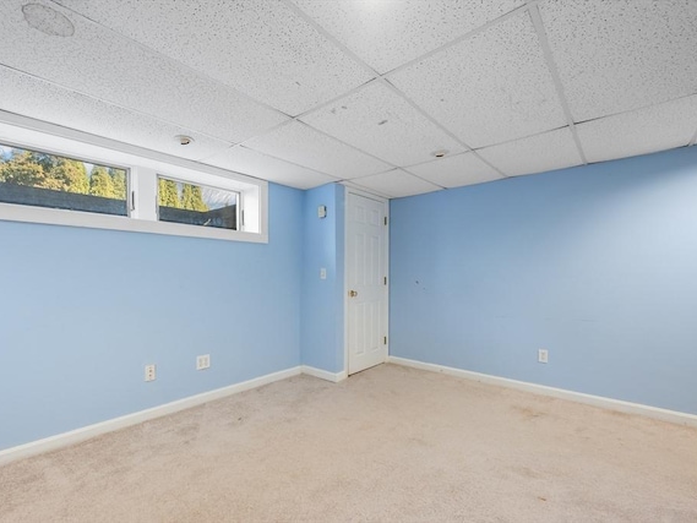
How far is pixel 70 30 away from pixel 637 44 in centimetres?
235

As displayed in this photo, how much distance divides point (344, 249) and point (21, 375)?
2788mm

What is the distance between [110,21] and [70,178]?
1.65m

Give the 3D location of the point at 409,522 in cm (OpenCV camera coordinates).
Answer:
(29, 123, 156)

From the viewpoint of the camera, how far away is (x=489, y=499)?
1.75m

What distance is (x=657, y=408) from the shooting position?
9.01 feet

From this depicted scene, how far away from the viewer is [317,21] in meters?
1.27

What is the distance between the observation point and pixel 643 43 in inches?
57.0

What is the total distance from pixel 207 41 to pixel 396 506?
7.67 ft

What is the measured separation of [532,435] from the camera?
2.44 metres

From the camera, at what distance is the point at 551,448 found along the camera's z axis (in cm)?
226

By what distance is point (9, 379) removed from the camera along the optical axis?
197 cm

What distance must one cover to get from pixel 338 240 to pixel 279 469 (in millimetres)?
2260

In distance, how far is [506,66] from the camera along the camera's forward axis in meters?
1.60

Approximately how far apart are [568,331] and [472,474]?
1.88 metres

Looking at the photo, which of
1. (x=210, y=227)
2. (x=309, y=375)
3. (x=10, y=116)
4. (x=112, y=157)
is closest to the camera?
(x=10, y=116)

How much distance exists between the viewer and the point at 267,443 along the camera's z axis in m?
2.24

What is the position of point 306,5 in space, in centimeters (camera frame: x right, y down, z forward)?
(-15, -93, 120)

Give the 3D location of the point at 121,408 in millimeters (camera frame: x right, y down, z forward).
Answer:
(-1719, 1113, 2434)

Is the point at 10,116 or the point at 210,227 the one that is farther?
the point at 210,227

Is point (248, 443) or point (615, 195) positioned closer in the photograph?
point (248, 443)

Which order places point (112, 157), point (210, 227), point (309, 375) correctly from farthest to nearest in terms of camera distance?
1. point (309, 375)
2. point (210, 227)
3. point (112, 157)
